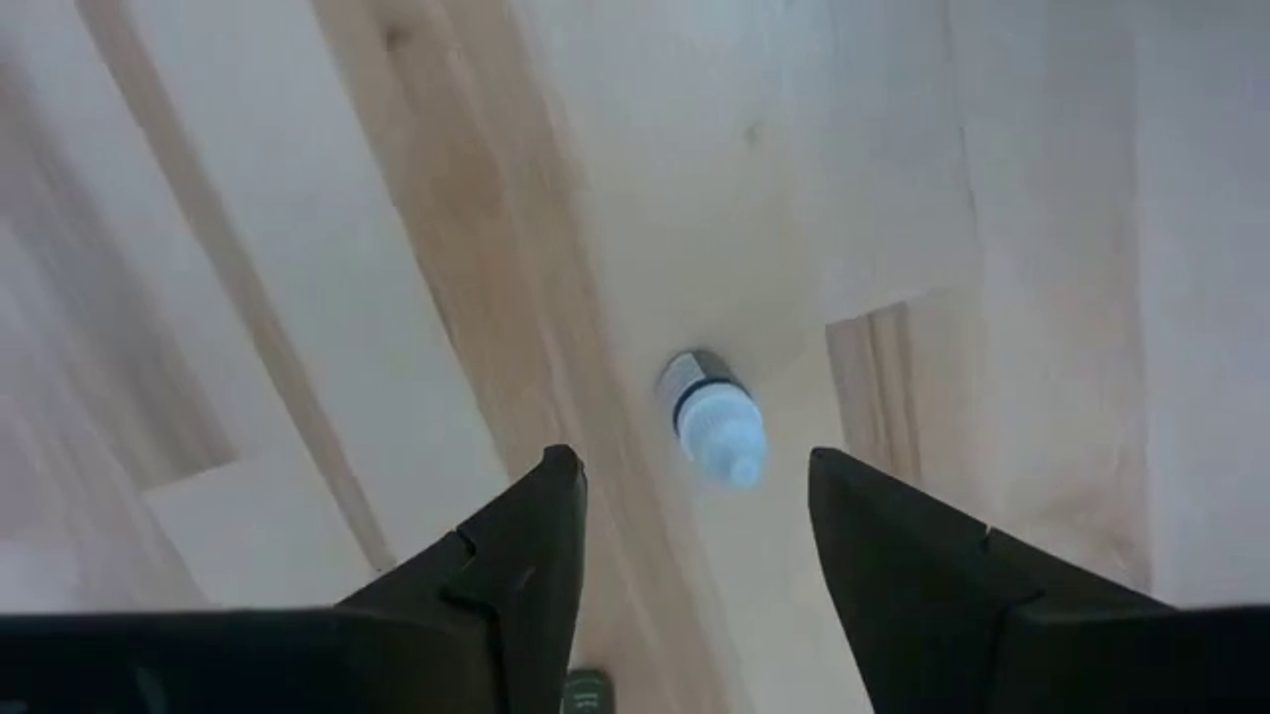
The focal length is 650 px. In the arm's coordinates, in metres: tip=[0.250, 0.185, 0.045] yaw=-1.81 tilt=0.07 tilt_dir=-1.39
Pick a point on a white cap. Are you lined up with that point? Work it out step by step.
White cap: at (721, 417)
Where the gripper would land: (670, 379)
Offset right in the picture ~ 0.008 m
Offset up in the picture ~ -0.001 m
Picture right, in the arm's axes = (cos(yaw), sin(yaw)) = (cos(-1.81), sin(-1.81)) = (-0.237, -0.972)
Picture up, in the arm's axes = (-sin(yaw), cos(yaw)) = (0.972, -0.237)
Move = offset right * picture right + offset up * picture up = 0.008 * (-0.237, -0.972) + (-0.001) * (0.972, -0.237) = (-0.003, -0.008) m
New position = tip + move = (0.250, 0.185) + (-0.003, -0.008) = (0.247, 0.177) m
Distance to move = sqrt((-0.003)**2 + (-0.008)**2) = 0.009 m
Lined up (within 0.02 m)? 0.009 < 0.02, so yes
